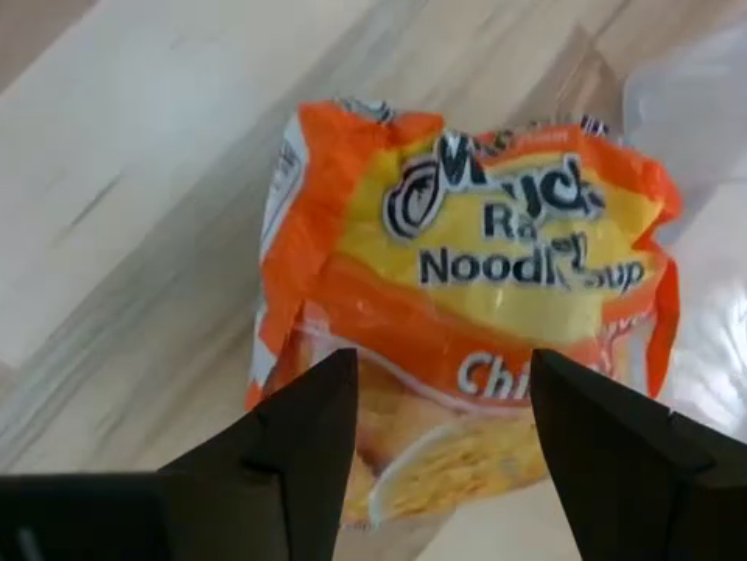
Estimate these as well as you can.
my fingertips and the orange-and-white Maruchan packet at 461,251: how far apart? 2.7 cm
